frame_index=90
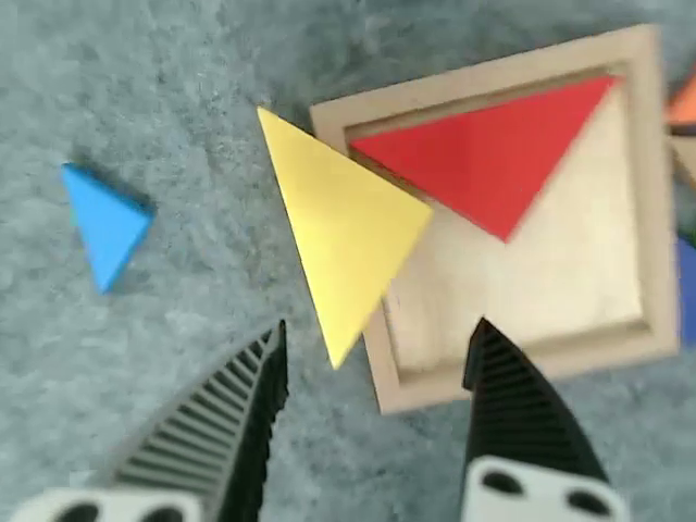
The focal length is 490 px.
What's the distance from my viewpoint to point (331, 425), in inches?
8.0 inches
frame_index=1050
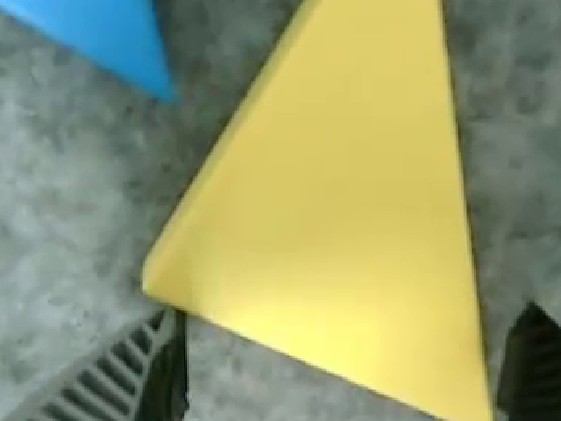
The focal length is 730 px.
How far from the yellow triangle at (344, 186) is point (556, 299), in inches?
1.7 inches
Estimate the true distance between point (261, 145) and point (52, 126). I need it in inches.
1.2 inches
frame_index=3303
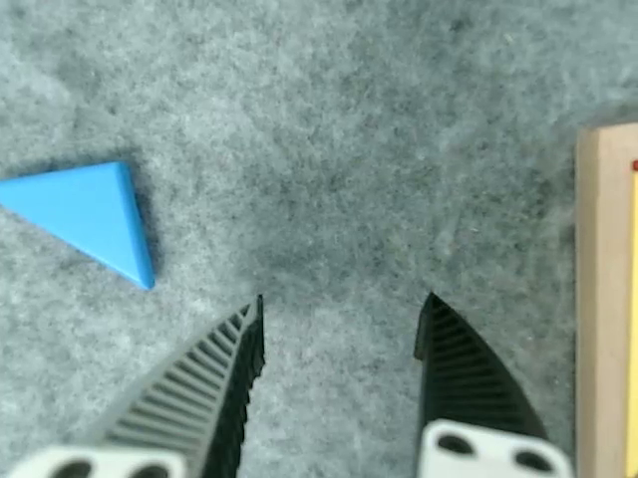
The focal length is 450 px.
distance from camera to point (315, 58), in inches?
4.3 inches
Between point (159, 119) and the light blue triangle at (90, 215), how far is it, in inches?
1.2 inches
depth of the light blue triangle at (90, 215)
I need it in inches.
4.4 inches
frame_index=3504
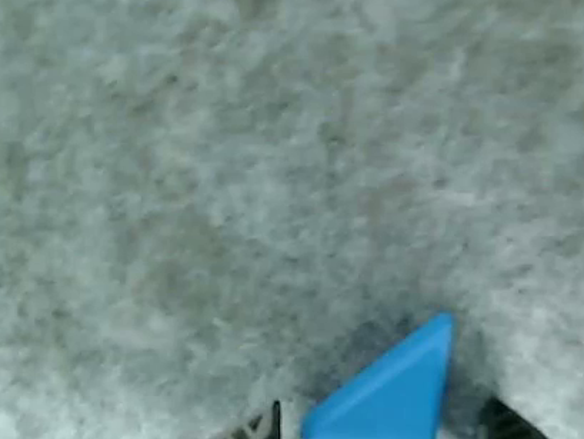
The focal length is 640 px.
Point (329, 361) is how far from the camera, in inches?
4.7 inches
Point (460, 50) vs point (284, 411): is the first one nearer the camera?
Yes
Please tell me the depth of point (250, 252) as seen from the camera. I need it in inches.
4.5 inches
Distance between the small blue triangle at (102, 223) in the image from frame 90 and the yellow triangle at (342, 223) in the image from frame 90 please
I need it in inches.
3.5 inches
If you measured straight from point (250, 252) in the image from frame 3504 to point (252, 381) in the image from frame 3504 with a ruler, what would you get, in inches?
1.0 inches
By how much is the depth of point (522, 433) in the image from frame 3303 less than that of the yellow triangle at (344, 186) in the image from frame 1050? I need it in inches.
1.2 inches
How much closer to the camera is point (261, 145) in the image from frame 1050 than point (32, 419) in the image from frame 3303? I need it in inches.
1.1 inches
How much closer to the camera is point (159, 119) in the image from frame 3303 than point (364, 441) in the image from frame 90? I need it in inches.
3.7 inches
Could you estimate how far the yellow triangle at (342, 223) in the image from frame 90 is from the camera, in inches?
6.3 inches
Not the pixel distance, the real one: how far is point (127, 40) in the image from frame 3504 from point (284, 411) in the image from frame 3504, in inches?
2.8 inches
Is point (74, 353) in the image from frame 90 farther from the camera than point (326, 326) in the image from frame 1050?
Yes
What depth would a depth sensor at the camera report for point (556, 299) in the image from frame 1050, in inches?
4.9 inches
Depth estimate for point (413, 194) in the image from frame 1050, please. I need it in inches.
4.3 inches
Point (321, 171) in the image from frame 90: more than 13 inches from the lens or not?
No
